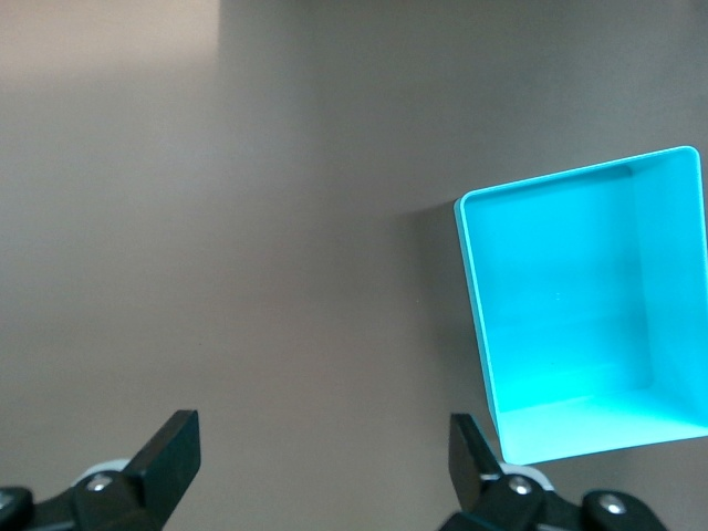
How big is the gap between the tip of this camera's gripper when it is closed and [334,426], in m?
0.457

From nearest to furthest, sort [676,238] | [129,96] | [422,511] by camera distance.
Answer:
[676,238], [129,96], [422,511]

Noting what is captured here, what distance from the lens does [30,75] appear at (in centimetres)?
54.4

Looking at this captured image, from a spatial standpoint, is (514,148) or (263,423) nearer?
(514,148)

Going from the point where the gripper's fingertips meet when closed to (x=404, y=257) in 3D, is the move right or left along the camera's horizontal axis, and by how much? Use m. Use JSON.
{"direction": "right", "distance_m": 0.072}

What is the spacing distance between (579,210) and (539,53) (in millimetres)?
198

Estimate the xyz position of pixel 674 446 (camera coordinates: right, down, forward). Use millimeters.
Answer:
(430, 243, 575)

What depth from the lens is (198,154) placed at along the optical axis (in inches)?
21.55

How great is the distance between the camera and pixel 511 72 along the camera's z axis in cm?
51.3

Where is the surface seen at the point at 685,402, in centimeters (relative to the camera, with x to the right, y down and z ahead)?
(40.1, 16.5, 51.7)

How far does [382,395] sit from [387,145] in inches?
12.99

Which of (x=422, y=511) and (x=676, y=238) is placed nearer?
(x=676, y=238)

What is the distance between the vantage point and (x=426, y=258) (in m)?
0.552

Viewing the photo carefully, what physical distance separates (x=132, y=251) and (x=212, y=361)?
0.183m

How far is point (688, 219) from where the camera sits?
1.526ft

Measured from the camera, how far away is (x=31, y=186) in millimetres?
564

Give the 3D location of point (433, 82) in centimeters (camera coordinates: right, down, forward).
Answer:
(9.3, -22.5, 51.9)

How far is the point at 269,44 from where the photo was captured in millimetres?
523

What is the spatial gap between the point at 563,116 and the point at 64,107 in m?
0.630

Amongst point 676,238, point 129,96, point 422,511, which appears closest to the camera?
point 676,238

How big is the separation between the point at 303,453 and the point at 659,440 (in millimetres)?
438

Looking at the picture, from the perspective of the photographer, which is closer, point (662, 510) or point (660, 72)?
point (660, 72)

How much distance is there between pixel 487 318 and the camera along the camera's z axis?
0.573 metres

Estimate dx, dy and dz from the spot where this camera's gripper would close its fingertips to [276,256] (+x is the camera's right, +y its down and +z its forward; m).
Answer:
(-0.095, -0.074, 0.398)

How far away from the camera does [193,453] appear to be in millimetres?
146

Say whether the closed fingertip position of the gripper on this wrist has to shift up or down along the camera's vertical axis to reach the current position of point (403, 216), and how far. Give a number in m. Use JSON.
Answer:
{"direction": "up", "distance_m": 0.125}

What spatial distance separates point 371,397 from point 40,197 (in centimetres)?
51.9
